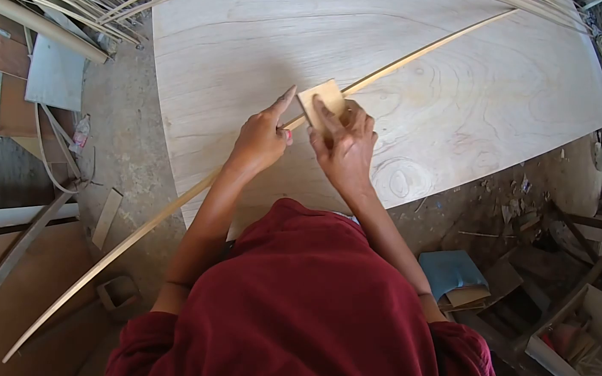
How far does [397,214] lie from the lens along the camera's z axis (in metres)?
1.335

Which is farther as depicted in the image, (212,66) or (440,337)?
(212,66)

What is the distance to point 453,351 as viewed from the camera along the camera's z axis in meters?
0.182

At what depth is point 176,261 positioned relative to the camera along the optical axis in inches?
12.17

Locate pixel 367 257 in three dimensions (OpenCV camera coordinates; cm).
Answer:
(7.0, 7.3, 26.5)

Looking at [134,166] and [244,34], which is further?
[134,166]

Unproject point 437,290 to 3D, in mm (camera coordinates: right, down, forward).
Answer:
(616, 453, 995)

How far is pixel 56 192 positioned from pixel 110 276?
1.929 feet

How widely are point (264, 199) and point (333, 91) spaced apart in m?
0.255

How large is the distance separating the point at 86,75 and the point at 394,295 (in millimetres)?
1918

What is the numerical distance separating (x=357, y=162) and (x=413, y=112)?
0.331m

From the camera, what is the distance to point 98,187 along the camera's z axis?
1.173 metres

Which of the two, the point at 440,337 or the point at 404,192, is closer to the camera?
the point at 440,337

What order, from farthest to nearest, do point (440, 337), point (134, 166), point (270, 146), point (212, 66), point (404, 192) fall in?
point (134, 166)
point (404, 192)
point (212, 66)
point (270, 146)
point (440, 337)

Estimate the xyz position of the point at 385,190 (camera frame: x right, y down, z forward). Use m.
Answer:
(0.186, 0.005, 0.559)

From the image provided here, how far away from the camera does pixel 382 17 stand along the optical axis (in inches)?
21.72

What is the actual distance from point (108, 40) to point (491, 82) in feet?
6.502

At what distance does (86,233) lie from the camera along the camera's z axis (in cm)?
116.6

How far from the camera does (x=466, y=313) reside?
960mm

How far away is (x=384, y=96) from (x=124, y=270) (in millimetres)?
1511

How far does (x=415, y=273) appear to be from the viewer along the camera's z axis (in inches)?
13.94

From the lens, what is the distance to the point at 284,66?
0.532 metres

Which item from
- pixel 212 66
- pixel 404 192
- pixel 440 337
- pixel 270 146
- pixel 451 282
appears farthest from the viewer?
pixel 451 282
